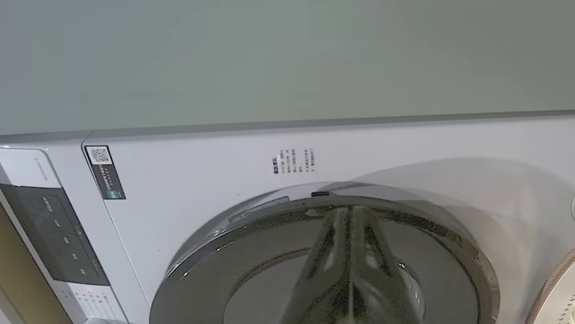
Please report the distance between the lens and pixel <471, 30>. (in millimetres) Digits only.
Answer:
348
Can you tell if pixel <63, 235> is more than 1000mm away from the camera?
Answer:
no
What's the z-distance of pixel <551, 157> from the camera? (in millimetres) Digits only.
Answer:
410
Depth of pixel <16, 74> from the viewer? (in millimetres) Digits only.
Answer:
381
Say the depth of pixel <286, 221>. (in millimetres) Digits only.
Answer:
408
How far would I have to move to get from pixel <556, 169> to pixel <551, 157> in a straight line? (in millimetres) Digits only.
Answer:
22
